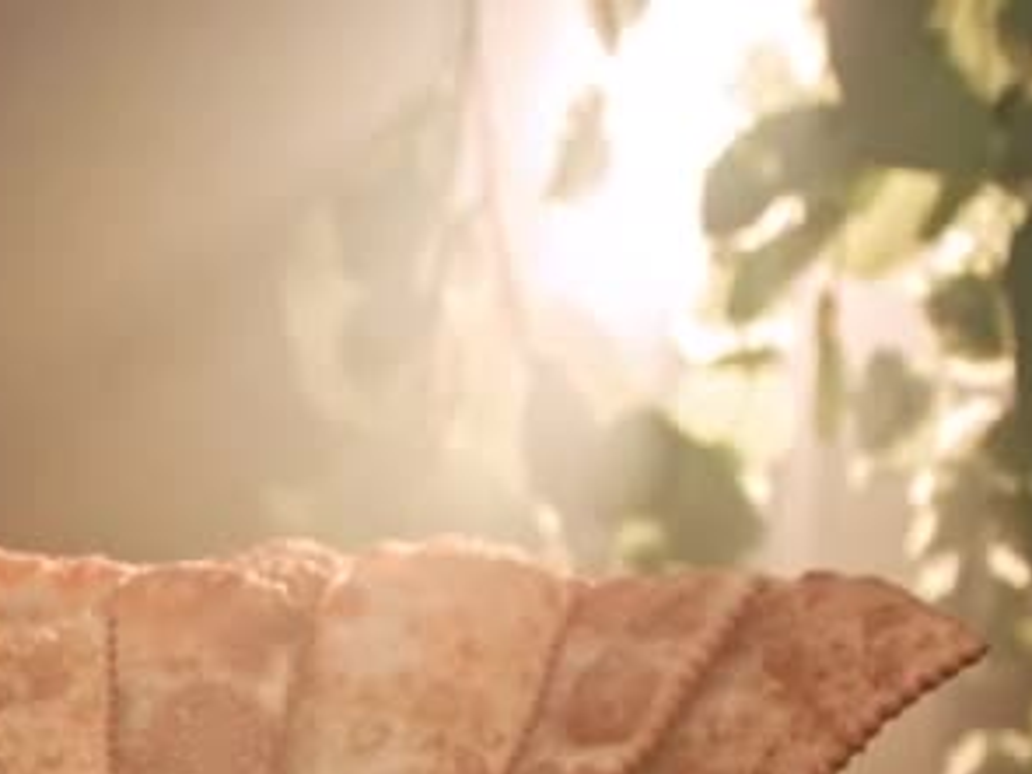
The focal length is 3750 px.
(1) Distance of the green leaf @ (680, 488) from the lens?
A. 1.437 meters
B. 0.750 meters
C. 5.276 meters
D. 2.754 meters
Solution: B
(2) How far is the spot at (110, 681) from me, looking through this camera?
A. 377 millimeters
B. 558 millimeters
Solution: B
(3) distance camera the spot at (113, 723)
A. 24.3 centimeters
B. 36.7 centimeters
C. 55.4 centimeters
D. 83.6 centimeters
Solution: C
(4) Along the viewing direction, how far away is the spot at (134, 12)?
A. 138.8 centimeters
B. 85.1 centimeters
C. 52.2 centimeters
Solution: B
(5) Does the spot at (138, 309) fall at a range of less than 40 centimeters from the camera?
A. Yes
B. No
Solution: B
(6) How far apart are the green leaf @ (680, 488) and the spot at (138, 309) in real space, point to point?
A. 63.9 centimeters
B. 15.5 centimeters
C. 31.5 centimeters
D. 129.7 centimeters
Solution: B
